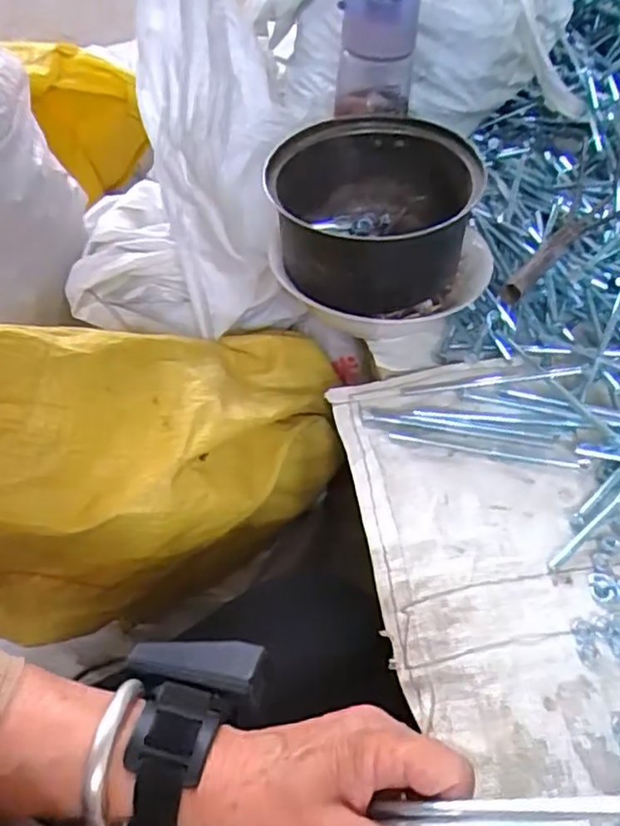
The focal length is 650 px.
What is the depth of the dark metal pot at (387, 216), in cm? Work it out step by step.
Endpoints: (262, 180), (486, 180)
Real size ≈ 19.4 cm
Size in pixels = 486 - 262 = 224 px
Depth = focal length × real size / size in pixels = 650 × 19.4 / 224 = 56.3 cm
